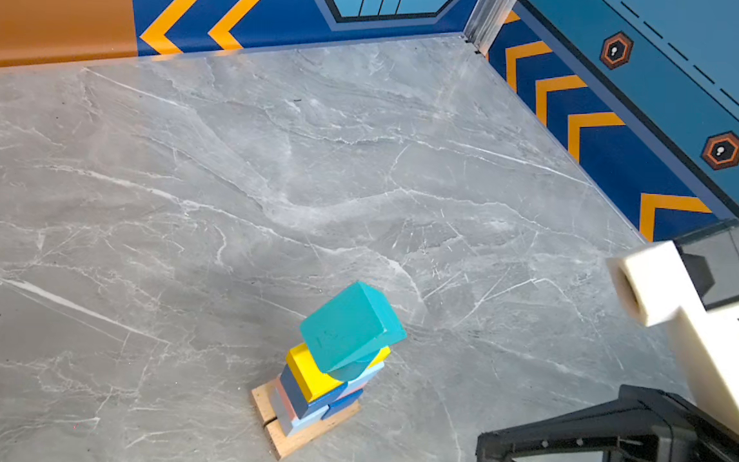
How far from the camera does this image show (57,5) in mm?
451

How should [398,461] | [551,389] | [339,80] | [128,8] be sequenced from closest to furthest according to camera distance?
[398,461]
[551,389]
[128,8]
[339,80]

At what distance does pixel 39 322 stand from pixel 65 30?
324 millimetres

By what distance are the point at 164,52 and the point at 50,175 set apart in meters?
0.238

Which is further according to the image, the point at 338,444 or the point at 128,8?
the point at 128,8

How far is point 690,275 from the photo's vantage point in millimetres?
190

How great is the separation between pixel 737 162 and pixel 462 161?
35.3 centimetres

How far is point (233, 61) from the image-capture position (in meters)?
0.557

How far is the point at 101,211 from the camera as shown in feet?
1.237

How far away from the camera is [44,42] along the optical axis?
0.467m

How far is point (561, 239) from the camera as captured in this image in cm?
57.1

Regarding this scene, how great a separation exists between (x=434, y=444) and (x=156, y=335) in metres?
0.245

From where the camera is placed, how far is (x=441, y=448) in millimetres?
358

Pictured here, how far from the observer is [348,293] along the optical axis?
8.86 inches

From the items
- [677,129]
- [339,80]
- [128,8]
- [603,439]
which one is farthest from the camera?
[677,129]

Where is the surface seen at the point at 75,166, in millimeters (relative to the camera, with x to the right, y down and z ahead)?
(-276, -56, 395)

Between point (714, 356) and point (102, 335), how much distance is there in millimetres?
373

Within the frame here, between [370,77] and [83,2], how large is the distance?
1.146ft

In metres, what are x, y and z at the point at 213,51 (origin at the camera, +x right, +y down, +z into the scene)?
(-0.201, -0.211, 0.563)

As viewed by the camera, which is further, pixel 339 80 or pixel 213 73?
pixel 339 80

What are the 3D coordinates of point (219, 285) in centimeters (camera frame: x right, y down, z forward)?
(-13.5, 4.6, 37.5)

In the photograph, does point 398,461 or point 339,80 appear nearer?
point 398,461

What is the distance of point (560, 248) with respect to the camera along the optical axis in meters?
0.560
